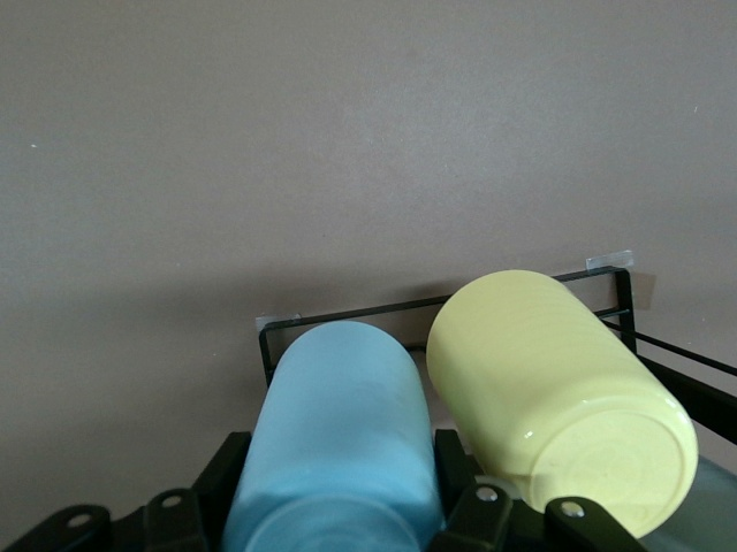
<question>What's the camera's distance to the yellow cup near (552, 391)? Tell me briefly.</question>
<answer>The z-distance from the camera to the yellow cup near (552, 391) is 13.0 cm.</answer>
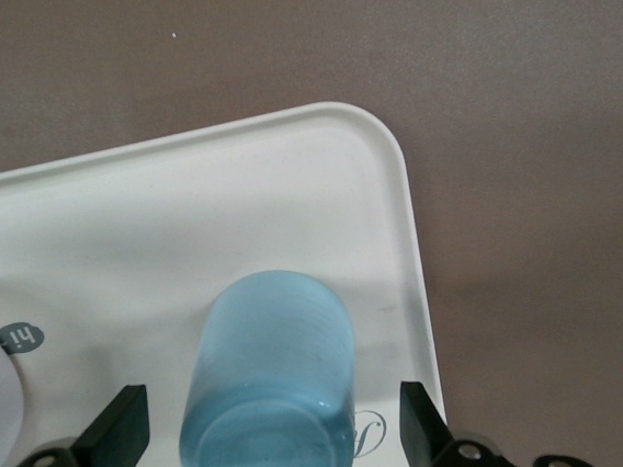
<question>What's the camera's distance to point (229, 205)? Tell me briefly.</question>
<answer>The z-distance from the camera to point (229, 205) is 19.8 cm.</answer>
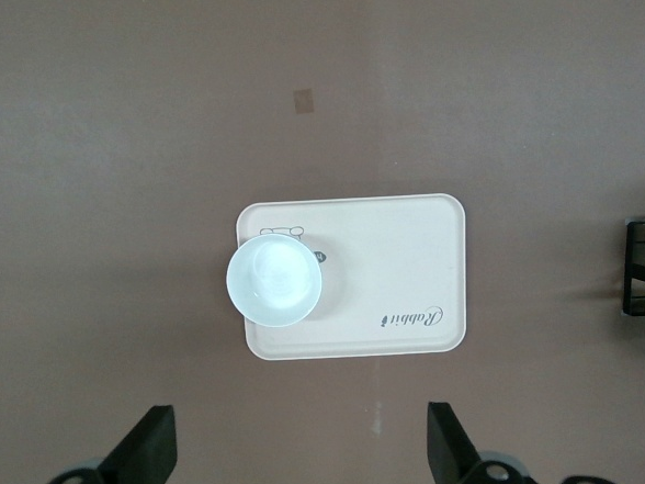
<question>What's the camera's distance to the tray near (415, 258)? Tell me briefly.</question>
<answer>The z-distance from the camera to the tray near (415, 258) is 57.9 cm.</answer>
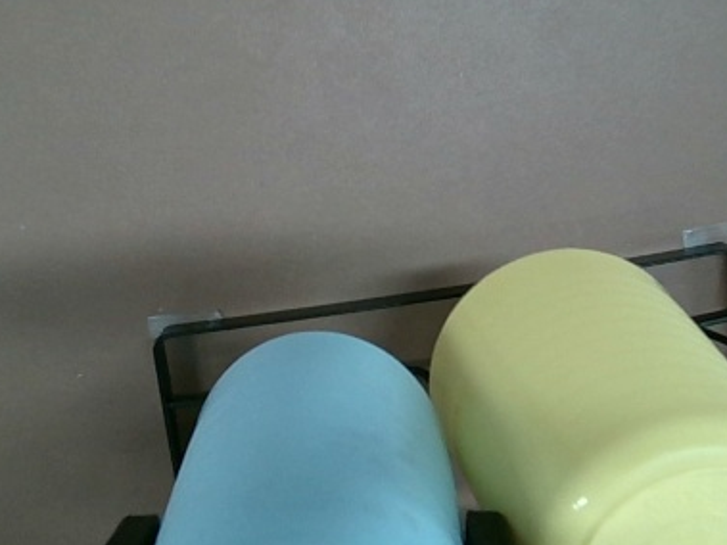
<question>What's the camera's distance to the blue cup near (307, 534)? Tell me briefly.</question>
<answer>The z-distance from the camera to the blue cup near (307, 534) is 11.7 cm.</answer>
